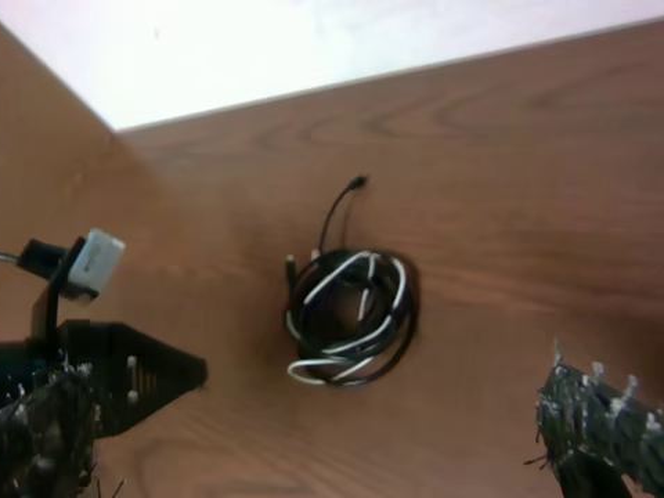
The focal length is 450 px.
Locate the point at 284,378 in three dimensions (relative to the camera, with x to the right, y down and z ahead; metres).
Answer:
(-0.047, 0.125, 0.433)

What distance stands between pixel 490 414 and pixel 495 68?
40.1cm

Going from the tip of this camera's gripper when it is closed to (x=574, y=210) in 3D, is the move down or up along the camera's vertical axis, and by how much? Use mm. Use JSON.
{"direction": "up", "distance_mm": 67}

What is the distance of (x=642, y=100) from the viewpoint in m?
0.427

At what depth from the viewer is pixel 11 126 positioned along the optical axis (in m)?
0.845

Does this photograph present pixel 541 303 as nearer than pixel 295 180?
Yes

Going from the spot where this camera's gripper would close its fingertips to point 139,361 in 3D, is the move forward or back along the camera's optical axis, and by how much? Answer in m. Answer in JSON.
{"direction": "forward", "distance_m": 0.190}

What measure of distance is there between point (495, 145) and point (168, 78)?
1.963ft

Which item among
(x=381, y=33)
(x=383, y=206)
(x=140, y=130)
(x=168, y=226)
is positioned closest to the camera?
(x=383, y=206)

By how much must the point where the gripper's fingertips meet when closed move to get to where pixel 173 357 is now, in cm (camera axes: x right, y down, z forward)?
(-10.1, 3.9, 20.2)

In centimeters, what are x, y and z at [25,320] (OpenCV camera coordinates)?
(-51.1, 11.9, 71.6)

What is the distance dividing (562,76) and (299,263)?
346 millimetres

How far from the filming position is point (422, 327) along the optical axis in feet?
1.311

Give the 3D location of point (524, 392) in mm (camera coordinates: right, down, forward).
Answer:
(140, 104, 334)

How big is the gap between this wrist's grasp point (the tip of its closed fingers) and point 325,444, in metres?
0.311

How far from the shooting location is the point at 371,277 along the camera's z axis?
1.409ft

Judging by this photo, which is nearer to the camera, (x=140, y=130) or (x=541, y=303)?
(x=541, y=303)

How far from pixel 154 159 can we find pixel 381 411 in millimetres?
671

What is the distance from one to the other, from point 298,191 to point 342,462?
1.101 feet

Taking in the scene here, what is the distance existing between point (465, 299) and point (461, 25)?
34.1cm

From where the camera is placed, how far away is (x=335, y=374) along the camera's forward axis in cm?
40.9

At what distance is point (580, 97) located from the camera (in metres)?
0.462

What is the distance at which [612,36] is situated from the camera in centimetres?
48.7

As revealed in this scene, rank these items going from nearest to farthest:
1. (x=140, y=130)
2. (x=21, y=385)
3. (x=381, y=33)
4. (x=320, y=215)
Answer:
(x=21, y=385), (x=320, y=215), (x=381, y=33), (x=140, y=130)

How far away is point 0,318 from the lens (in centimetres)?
75.6

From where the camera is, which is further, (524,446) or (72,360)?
(524,446)

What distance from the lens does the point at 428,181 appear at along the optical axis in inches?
19.34
